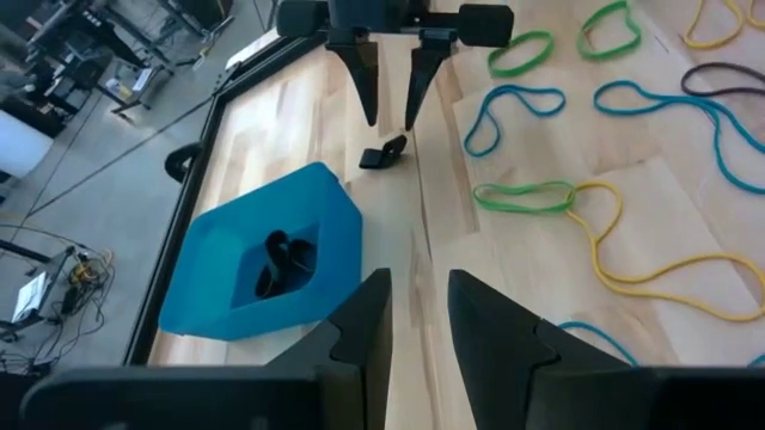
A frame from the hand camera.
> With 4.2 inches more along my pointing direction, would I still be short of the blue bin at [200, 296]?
yep
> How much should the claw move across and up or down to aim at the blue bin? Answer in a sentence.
Move 8 inches left and 6 inches down.
